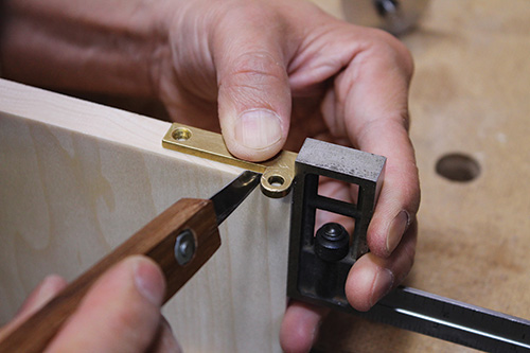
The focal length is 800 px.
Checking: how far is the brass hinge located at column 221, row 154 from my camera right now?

roughly 23.6 cm

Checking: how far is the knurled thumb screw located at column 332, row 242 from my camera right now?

roughly 23.1 cm

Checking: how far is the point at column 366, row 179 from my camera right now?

roughly 21.7 cm

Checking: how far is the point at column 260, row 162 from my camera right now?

roughly 23.5 cm

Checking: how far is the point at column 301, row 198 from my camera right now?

roughly 22.8 cm

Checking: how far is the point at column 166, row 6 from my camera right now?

roughly 34.2 cm

